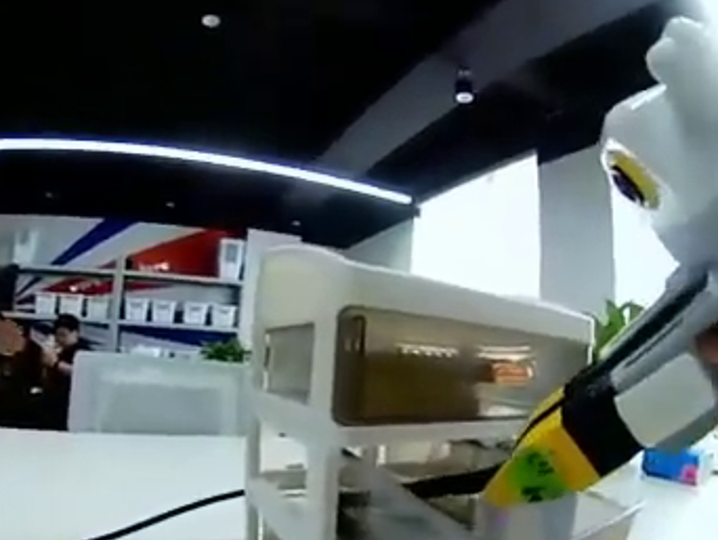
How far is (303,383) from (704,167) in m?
0.250

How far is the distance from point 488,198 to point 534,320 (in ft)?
11.627

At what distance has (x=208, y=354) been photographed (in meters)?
3.254

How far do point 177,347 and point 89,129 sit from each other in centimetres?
261.9

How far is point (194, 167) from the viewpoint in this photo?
4338 mm

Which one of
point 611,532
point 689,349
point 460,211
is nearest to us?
point 689,349

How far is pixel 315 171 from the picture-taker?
3.936 metres

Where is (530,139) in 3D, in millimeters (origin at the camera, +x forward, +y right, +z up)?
(3154, 1291, 1058)

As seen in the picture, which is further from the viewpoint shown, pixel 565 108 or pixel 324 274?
pixel 565 108

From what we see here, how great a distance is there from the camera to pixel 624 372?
11.9 centimetres

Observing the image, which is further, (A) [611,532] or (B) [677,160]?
(A) [611,532]

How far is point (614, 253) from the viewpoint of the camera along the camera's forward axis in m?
2.385

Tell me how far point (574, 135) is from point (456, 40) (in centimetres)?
109.0

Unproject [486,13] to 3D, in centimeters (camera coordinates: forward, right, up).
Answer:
(202.8, 65.7, 141.5)

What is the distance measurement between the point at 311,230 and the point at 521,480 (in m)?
5.775

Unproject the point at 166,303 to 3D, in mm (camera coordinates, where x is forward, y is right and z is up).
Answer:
(4750, -2199, -308)

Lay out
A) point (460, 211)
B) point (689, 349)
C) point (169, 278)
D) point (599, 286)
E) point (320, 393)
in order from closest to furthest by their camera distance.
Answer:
point (689, 349)
point (320, 393)
point (599, 286)
point (460, 211)
point (169, 278)

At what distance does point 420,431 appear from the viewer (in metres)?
0.222

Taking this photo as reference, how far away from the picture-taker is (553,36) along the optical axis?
206.4 centimetres

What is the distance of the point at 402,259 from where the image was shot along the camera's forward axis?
15.462 feet

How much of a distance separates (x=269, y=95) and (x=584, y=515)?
3514 millimetres

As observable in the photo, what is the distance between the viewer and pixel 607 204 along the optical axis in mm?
2471

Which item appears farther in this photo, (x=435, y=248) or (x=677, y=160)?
(x=435, y=248)
